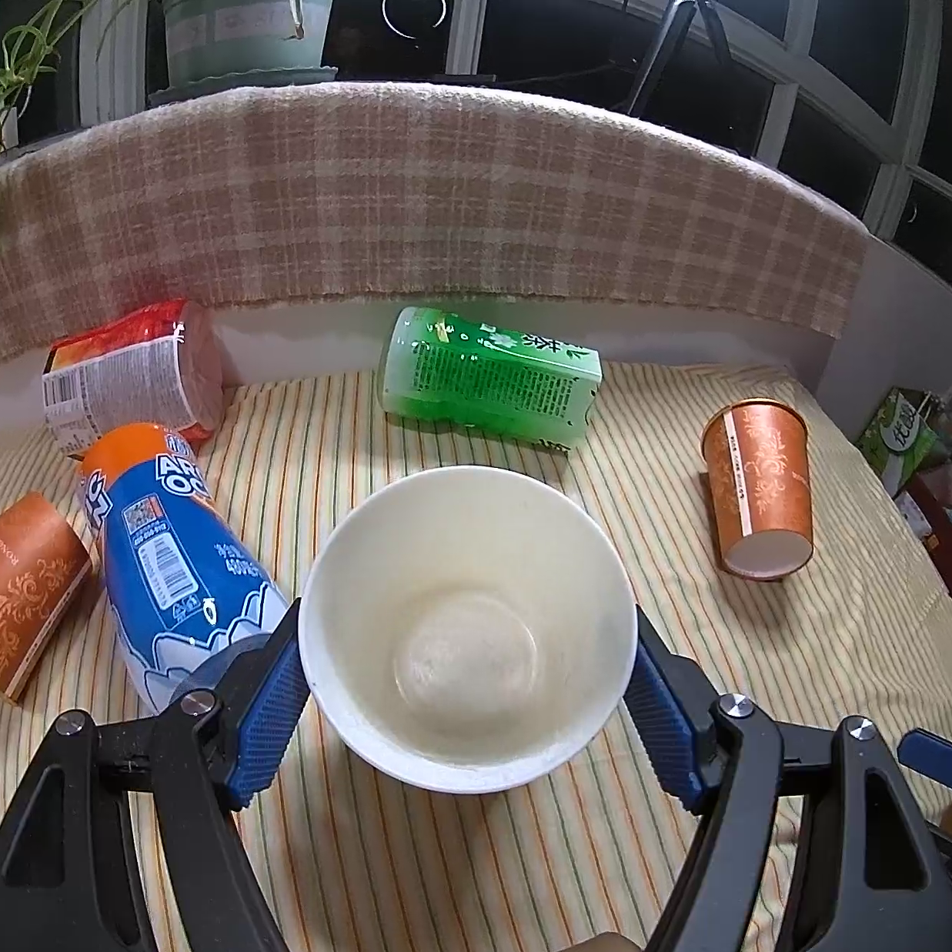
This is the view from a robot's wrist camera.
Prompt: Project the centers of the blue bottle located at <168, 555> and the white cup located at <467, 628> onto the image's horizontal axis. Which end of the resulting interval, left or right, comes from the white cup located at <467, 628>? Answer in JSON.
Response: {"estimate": "right"}

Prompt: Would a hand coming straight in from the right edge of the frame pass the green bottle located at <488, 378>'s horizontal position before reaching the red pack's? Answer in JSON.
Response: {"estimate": "yes"}

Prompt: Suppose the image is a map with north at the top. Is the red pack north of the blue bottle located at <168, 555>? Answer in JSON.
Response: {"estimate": "yes"}

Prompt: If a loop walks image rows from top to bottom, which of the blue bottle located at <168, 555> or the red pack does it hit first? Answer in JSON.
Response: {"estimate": "the red pack"}

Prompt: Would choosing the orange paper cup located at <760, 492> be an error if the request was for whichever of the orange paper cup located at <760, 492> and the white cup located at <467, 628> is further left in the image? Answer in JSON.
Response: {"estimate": "yes"}

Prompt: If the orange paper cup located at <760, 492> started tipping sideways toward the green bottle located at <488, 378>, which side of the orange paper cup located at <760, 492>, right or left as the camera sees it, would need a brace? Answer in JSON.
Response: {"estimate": "left"}

